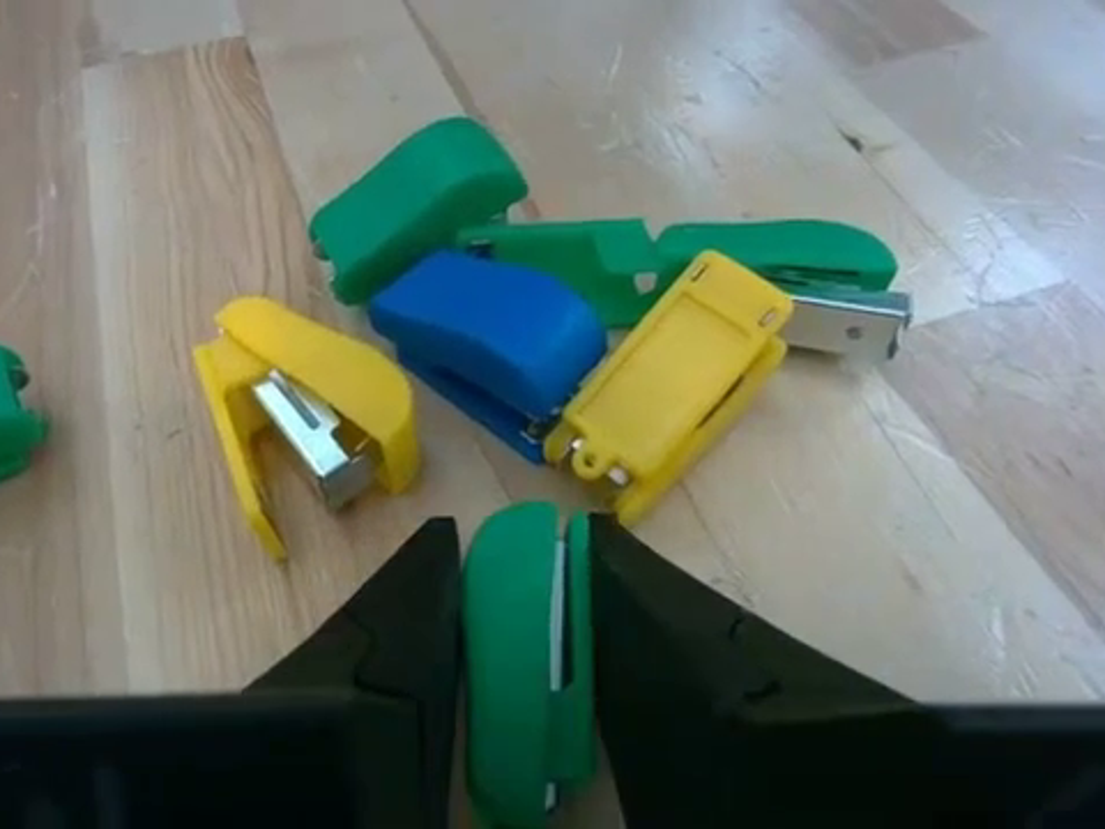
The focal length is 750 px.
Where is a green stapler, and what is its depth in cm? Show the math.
Pixel: (521, 645)
Opposite edges: (467, 667), (593, 663)
Apparent size = √((593 - 467)² + (667 - 663)²) = 126 px
Physical size ≈ 1.5 cm
Depth = focal length · physical size / apparent size = 750 · 1.5 / 126 = 8.9 cm
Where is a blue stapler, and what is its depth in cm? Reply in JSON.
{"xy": [489, 335], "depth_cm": 11.0}
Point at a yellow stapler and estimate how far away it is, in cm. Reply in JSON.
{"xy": [302, 427], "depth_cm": 11.2}
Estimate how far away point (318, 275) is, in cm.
14.7
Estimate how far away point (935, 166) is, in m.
0.16
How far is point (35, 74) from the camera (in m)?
0.19
